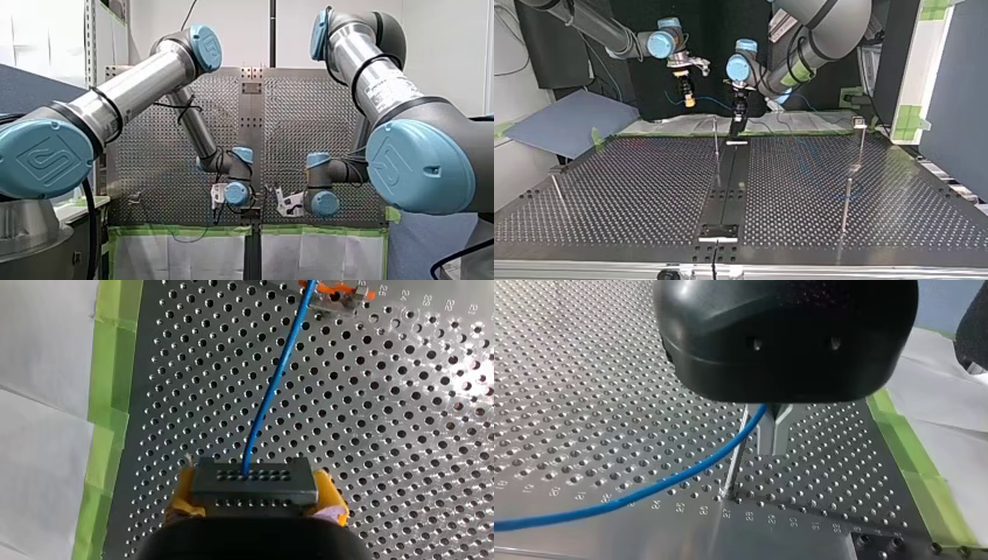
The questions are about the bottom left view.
hey which is further back, the dark grey connector at [253, 482] or the point at [97, 360]
[1] the point at [97, 360]
[2] the dark grey connector at [253, 482]
1
What's the distance from my viewpoint to the point at [135, 293]?
[1] 371 mm
[2] 179 mm
1
Please compute the straight-line distance between the dark grey connector at [253, 482] and the point at [23, 497].
[1] 155 mm
[2] 87 mm
[3] 275 mm
[4] 489 mm
4
Where along the depth axis is the point at [88, 331], counting from the camera?
[1] 49 mm
[2] 393 mm
[3] 98 mm
[4] 196 mm
2
